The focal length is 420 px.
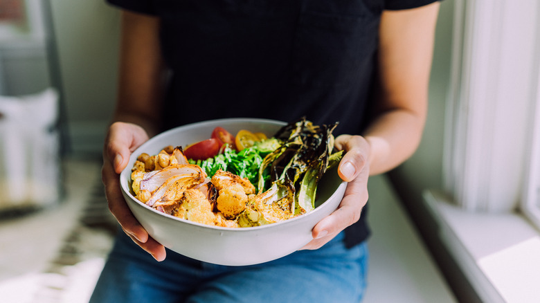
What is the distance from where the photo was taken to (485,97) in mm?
832

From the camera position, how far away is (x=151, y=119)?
3.23ft

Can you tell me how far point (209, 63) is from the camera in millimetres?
871

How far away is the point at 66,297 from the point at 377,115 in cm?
104

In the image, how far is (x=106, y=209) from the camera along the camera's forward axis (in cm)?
177

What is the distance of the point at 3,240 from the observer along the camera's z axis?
1584mm

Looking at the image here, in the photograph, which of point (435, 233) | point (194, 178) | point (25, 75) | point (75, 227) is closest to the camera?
point (194, 178)

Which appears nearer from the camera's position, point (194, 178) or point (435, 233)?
point (194, 178)

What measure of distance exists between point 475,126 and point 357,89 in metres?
0.25

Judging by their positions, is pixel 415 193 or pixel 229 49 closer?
pixel 229 49

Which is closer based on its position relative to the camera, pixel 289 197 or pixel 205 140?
pixel 289 197

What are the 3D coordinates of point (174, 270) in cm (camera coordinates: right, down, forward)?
(-17, 22, 76)

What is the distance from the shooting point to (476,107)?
2.77 feet

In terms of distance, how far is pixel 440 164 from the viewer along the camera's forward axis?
3.56 feet

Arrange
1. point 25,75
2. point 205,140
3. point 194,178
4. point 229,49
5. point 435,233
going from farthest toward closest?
point 25,75 > point 435,233 > point 229,49 > point 205,140 > point 194,178

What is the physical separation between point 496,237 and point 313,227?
1.64 ft

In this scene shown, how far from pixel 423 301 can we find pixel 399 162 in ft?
0.90

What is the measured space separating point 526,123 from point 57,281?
1.36 m

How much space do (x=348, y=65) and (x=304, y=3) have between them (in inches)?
5.6

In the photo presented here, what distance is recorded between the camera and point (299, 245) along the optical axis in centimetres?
52

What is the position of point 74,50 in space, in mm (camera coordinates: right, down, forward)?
(-1033, -532, 2230)

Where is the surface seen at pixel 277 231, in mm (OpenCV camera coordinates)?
(9, 90, 473)

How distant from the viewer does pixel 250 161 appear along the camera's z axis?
621mm
